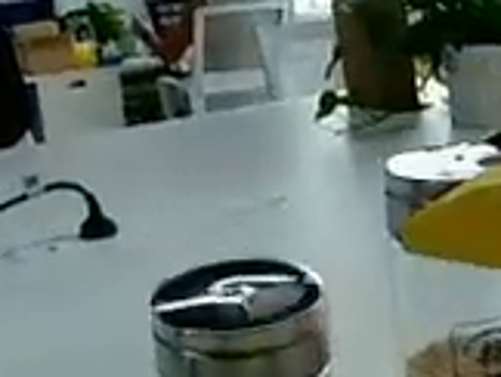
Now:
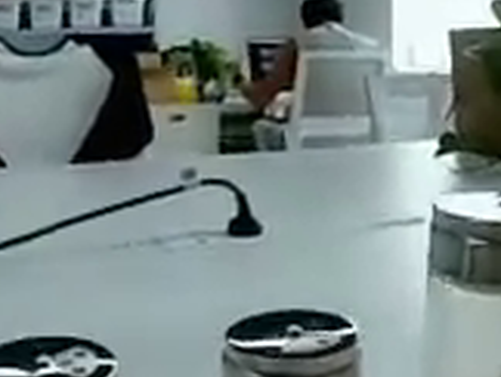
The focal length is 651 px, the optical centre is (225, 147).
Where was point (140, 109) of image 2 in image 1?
[21, 91]
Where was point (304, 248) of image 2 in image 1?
[157, 247]
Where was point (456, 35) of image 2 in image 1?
out of view
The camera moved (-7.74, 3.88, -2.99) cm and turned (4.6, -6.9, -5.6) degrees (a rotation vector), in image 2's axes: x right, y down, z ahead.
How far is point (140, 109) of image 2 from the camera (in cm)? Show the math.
In image 1: (21, 91)
Lens distortion: too large to triangulate
Estimated depth ≈ 130.3 cm
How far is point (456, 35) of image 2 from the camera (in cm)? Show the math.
In image 1: out of view, so can't triangulate
Estimated depth ≈ 122.9 cm
